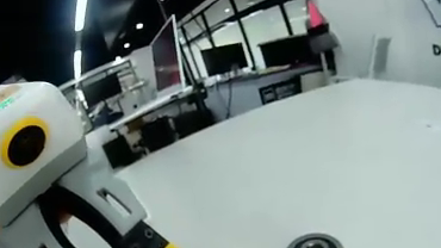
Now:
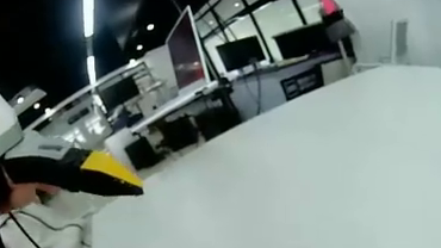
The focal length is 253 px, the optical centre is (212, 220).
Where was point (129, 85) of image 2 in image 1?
[112, 82]
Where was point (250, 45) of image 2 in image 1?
[236, 51]
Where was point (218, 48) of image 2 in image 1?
[203, 52]
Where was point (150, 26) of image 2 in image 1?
[140, 25]
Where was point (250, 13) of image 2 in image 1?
[239, 20]
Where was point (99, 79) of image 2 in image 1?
[84, 74]
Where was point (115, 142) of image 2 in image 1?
[93, 138]
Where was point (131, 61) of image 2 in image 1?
[117, 58]
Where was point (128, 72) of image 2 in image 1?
[113, 69]
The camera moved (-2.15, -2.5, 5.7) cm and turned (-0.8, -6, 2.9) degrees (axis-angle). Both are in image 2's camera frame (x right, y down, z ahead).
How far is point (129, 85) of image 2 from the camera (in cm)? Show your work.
Match in image 1: (112, 82)
Lens distortion: too large to triangulate
Estimated depth: about 301.5 cm
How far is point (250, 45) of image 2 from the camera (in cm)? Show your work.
Match in image 1: (236, 51)
Lens distortion: too large to triangulate
Estimated depth: about 218.8 cm
